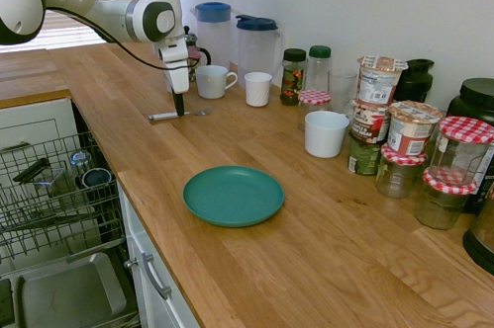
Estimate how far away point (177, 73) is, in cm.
93.1
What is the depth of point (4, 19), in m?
0.487
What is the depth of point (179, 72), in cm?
93.1
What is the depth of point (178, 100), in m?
1.053
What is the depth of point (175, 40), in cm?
94.0
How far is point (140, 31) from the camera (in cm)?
83.9
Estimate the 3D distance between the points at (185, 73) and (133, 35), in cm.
15.1
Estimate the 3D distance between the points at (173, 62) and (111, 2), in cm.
18.9
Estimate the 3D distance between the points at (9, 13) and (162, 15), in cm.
41.6
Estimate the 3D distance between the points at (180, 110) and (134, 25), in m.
0.290
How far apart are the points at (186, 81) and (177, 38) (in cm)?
10.9
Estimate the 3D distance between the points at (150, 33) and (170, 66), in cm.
10.2
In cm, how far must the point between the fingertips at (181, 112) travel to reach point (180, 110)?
1.7
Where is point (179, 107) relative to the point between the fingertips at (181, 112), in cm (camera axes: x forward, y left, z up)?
-2.4, 0.3, 1.0
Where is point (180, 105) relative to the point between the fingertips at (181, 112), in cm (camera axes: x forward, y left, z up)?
-2.8, 0.0, 1.5
